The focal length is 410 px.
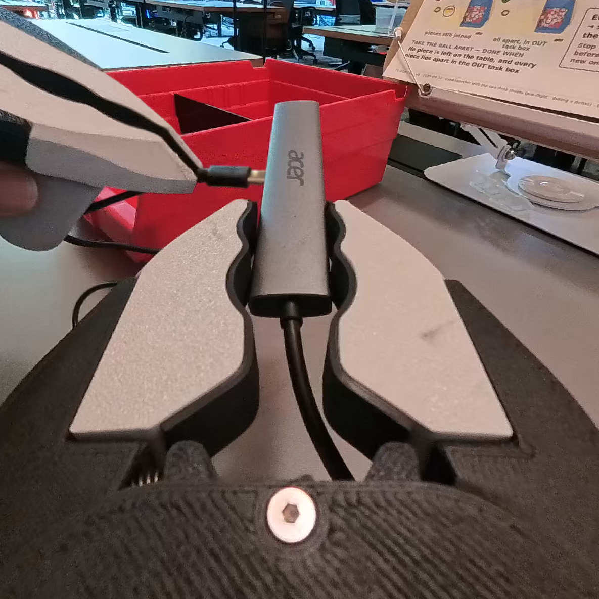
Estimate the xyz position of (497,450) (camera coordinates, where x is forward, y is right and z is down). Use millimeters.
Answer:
(67, 30, 21)

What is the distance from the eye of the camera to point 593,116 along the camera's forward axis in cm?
27.4

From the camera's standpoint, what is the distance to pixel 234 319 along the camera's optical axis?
8.4 centimetres

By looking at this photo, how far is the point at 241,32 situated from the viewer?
309.1cm

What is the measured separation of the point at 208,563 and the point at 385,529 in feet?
0.069

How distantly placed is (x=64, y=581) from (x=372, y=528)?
0.035 meters

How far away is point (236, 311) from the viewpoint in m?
0.086

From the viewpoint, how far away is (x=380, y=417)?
0.072 meters

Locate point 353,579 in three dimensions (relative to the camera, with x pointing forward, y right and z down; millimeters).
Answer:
(51, 6, 30)

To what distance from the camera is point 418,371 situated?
0.077 meters

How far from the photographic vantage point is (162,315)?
8.5 cm

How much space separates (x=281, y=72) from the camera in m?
0.460

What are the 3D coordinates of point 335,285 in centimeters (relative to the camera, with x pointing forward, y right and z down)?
(10.6, 0.9, -0.5)

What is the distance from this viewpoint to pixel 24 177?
124 mm
